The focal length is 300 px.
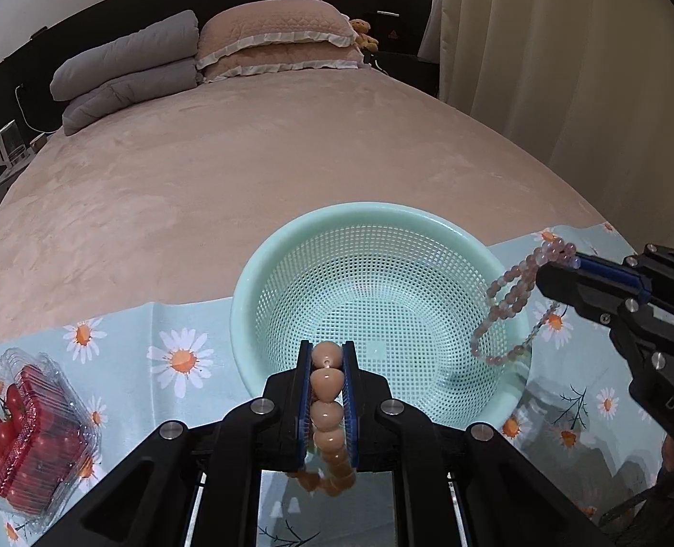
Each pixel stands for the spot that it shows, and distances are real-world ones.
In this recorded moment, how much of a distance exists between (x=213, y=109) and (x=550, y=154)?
1.233 m

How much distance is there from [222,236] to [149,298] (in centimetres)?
10.9

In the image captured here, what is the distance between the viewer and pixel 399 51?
1.347 m

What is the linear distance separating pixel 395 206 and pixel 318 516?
0.836 feet

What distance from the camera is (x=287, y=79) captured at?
86.3 centimetres

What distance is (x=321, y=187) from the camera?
39.2cm

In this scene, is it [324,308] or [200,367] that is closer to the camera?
[200,367]

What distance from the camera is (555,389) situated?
22.0 cm

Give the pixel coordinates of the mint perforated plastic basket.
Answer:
(277,272)

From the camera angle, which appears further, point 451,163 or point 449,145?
point 449,145

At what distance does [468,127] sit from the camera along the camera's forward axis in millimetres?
651

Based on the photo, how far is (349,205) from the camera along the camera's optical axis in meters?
0.246

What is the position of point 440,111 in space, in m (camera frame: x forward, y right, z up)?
(0.708, 0.295, 0.453)

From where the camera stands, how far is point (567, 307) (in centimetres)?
27.4

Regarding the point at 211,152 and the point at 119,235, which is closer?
the point at 119,235

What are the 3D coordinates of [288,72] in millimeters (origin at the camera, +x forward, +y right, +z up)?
(953, -182, 789)

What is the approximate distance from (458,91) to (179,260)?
1540 millimetres

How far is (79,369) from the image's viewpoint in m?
0.194
